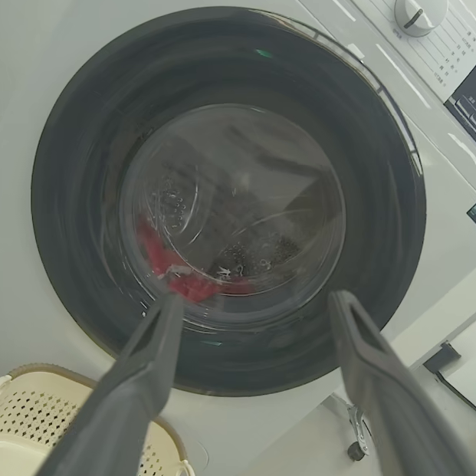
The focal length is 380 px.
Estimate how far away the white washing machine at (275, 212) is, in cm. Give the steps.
Actual span ≈ 48.2 cm
Endpoints: (36, 64), (428, 307)
Apparent span = √((428 − 36)² + (307 − 64)²) = 461 px
Distance from the camera = focal length × actual span / apparent span = 380 × 48.2 / 461 = 39.7 cm
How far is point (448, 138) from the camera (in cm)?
37.1
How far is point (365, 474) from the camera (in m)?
1.059
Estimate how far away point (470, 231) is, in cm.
40.9
